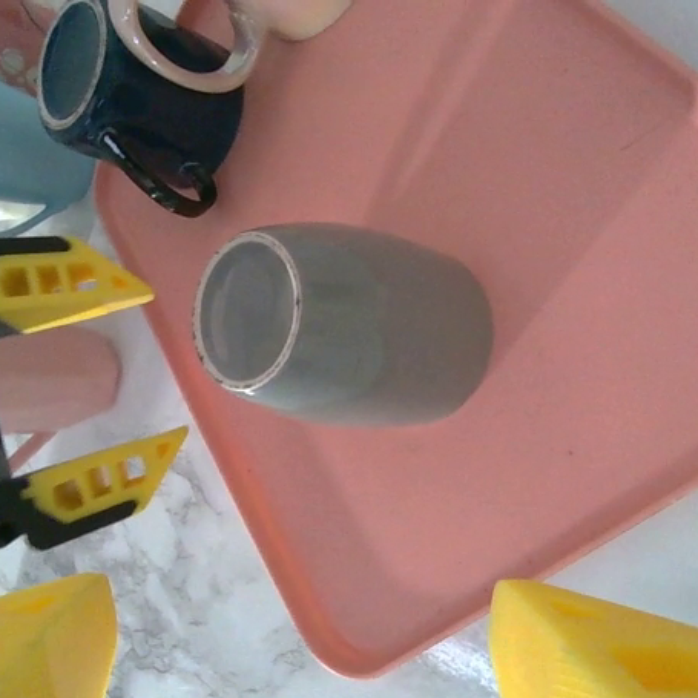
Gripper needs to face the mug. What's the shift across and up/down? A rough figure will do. Approximately 8 mm to the right and 8 mm up.
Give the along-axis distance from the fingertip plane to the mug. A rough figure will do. 105 mm more.
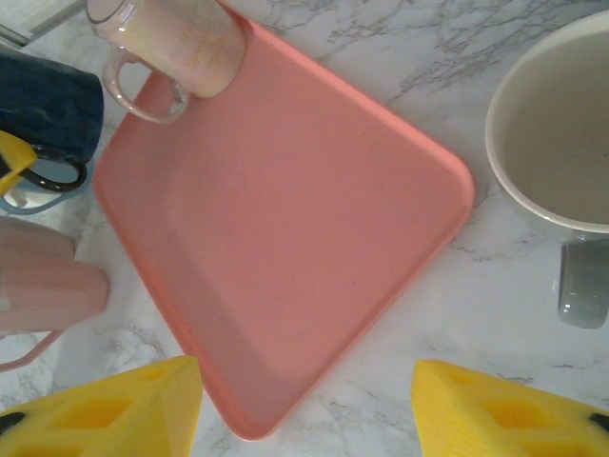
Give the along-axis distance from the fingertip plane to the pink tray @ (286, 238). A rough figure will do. 210 mm more.
